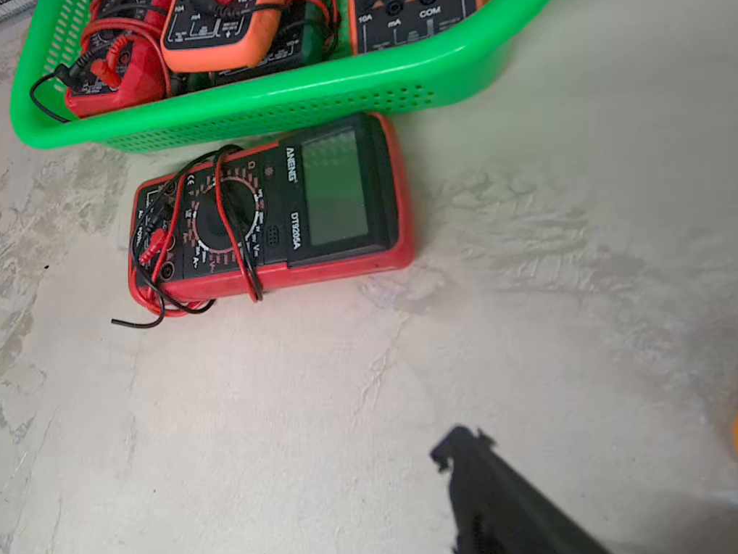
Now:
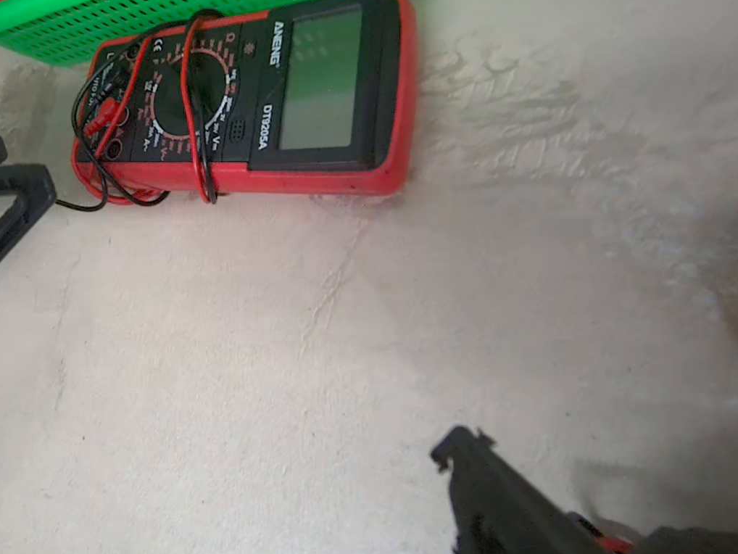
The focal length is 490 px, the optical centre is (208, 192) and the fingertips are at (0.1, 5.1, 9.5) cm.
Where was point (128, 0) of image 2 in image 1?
[207, 129]
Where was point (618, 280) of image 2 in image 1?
[623, 383]
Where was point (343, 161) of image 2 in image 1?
[365, 246]
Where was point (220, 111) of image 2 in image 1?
[254, 224]
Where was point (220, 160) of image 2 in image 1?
[262, 263]
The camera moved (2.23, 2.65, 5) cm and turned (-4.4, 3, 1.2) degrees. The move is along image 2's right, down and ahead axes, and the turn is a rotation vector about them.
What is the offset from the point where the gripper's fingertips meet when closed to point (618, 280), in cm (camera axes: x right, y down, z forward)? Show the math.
Match in image 1: (623, 383)
Lens distortion: small, but non-square pixels can throw off triangulation
Estimated depth ≈ 17.3 cm
Right of the camera ≈ 14.5 cm
Down from the camera ≈ 2.9 cm
Offset = (right, down, depth) - fingertips = (14.5, 2.9, 17.3) - (0.1, 5.1, 9.5) = (14.4, -2.2, 7.8) cm
Between the fingers? no
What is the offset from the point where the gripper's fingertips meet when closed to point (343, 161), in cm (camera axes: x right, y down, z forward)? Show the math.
Match in image 1: (365, 246)
Lens distortion: small, but non-square pixels can throw off triangulation
Estimated depth ≈ 20.1 cm
Right of the camera = (x - centre x) · depth / focal length = (343 - 208) · 20.1 / 490 = 5.5 cm
Down from the camera = (y - centre y) · depth / focal length = (161 - 192) · 20.1 / 490 = -1.3 cm
Offset = (right, down, depth) - fingertips = (5.5, -1.3, 20.1) - (0.1, 5.1, 9.5) = (5.4, -6.4, 10.6) cm
Between the fingers? no
